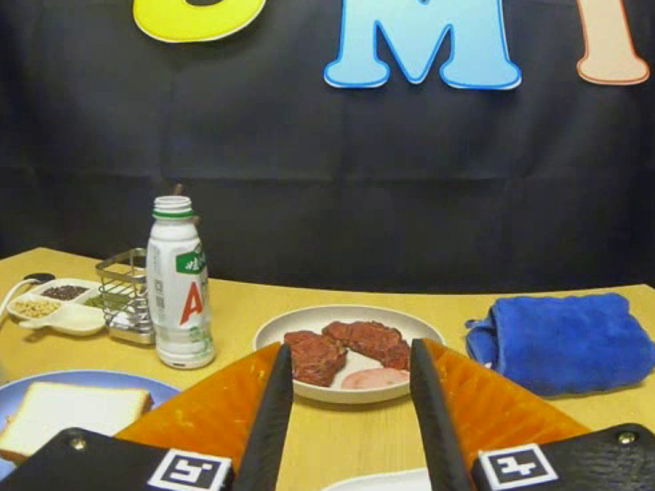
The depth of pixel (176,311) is 42.3 centimetres.
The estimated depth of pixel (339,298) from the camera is 68.1 centimetres.
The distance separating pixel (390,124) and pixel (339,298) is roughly 34.1 centimetres.
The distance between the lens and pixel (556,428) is 8.6 centimetres.
